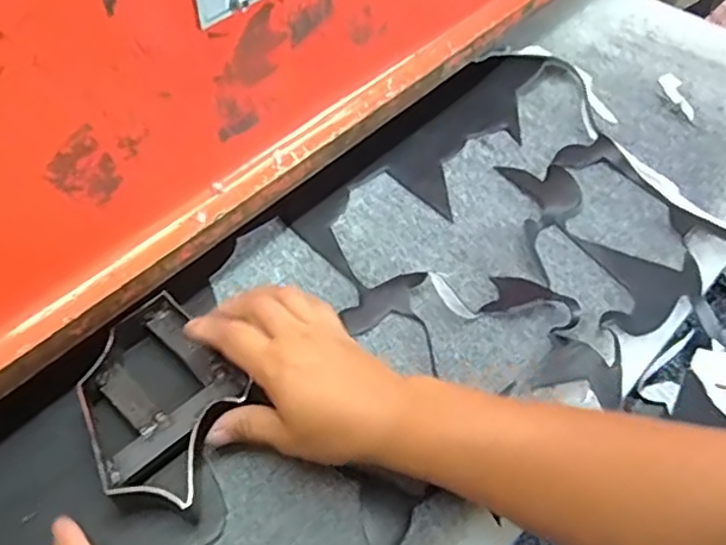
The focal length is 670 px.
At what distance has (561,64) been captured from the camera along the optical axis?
71.2 centimetres

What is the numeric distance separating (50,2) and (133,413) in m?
0.250

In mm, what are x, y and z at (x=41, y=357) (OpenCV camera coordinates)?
(-202, 53, 422)

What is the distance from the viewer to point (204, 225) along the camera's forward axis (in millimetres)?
477

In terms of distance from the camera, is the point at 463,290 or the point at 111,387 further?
the point at 463,290

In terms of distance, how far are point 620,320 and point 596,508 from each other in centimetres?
21.5

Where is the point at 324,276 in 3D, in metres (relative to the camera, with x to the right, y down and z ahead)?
(-0.031, 0.003, 0.535)

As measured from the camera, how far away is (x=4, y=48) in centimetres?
32.1

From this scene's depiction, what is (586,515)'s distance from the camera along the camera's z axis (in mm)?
342

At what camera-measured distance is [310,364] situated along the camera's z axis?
400 mm

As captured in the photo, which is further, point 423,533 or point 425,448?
point 423,533

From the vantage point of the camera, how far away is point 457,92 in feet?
2.269

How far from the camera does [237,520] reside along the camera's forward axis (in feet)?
1.366

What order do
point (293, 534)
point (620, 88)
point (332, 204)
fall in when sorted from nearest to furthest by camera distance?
point (293, 534) < point (332, 204) < point (620, 88)

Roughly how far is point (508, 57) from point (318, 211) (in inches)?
12.01

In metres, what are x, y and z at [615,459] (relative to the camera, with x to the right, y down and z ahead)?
(0.127, 0.094, 0.337)

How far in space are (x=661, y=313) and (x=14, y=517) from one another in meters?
0.472

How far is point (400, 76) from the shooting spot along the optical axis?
23.52 inches

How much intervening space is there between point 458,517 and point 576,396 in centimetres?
12.5

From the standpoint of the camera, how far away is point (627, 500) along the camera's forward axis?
1.084 ft

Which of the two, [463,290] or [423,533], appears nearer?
[423,533]

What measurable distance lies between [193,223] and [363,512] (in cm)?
22.7

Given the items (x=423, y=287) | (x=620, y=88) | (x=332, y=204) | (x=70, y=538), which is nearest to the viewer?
(x=70, y=538)
